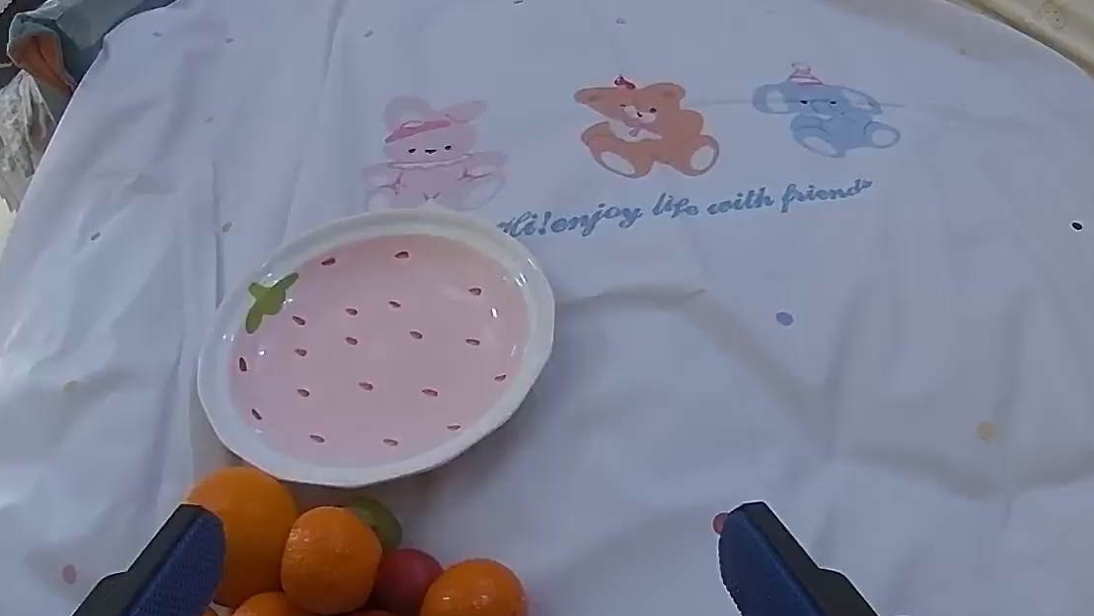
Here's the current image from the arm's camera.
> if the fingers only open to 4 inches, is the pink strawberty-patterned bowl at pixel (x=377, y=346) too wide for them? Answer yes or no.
yes
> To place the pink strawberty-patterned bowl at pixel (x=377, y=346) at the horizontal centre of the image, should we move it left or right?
right
